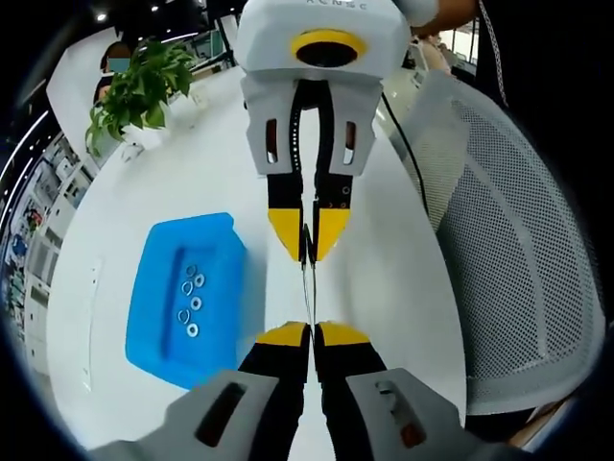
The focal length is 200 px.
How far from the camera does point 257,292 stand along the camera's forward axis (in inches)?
7.69

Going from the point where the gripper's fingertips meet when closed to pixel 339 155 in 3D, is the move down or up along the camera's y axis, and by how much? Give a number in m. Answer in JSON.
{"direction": "up", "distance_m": 0.105}

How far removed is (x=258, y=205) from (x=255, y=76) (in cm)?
18.6

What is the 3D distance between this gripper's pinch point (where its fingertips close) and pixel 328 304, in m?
0.069

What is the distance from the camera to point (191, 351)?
0.159 m

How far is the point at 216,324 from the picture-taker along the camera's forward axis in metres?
0.138

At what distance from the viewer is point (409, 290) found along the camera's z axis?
7.02 inches

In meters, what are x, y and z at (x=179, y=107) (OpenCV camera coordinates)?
(-0.619, -0.585, 0.674)

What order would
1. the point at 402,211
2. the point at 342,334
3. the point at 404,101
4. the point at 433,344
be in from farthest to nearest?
the point at 404,101, the point at 402,211, the point at 433,344, the point at 342,334

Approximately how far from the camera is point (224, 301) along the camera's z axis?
15.9 centimetres

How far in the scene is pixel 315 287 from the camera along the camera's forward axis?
18.8 cm

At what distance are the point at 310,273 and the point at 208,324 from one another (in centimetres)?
12.2

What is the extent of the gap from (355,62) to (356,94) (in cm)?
3.3

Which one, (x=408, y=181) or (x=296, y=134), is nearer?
(x=296, y=134)

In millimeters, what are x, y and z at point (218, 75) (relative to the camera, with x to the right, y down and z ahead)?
(-660, -1109, 1012)

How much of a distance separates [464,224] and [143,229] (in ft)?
1.663

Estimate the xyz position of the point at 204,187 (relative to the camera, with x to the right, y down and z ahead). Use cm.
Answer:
(-17.5, -7.1, 29.6)

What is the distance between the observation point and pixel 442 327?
152 millimetres

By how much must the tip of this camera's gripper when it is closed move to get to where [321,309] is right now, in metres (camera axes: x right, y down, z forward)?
(0.007, 0.015, 0.064)

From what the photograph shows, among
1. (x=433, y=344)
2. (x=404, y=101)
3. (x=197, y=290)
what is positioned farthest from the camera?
(x=404, y=101)

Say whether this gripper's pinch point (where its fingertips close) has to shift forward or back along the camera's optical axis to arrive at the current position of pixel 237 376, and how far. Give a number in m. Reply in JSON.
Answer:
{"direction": "back", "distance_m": 0.063}

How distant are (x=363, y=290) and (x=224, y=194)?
232mm

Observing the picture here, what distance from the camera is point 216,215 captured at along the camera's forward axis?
18.8 cm

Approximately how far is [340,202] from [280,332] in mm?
86

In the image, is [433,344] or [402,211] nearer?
[433,344]

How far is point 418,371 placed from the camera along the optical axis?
0.133 meters

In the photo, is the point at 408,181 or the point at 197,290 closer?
the point at 197,290
